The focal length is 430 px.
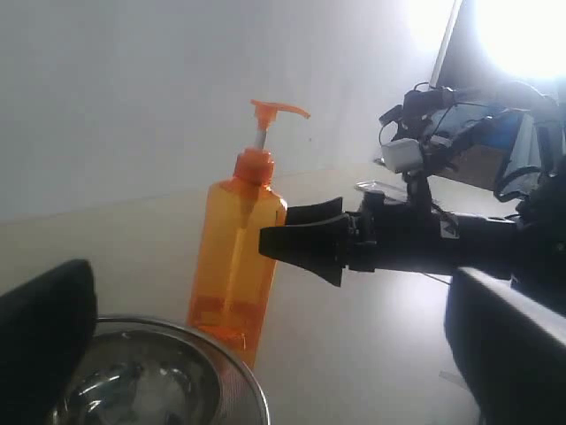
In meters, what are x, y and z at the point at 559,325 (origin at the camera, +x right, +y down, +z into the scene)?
(0.055, 0.026, 0.087)

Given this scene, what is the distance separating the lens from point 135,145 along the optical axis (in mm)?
837

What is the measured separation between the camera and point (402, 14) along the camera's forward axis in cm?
158.3

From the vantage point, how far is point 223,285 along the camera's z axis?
0.392m

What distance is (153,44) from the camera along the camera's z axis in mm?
791

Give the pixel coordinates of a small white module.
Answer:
(402, 155)

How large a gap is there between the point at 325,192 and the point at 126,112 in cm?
60.5

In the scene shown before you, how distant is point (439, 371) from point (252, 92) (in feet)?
2.468

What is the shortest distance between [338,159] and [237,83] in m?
0.653

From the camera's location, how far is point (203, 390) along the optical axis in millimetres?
345

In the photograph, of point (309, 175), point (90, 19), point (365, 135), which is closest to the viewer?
point (90, 19)

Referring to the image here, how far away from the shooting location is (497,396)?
0.323 ft

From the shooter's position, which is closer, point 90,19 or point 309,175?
point 90,19

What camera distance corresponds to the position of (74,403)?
31.9 cm

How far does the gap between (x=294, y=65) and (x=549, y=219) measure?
2.962 feet

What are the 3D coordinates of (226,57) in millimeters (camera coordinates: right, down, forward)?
(-119, -295, 954)

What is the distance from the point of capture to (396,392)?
18.69 inches

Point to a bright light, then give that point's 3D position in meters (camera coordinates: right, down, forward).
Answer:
(522, 36), at (1.081, -0.701, 1.974)

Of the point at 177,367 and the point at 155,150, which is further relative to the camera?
the point at 155,150
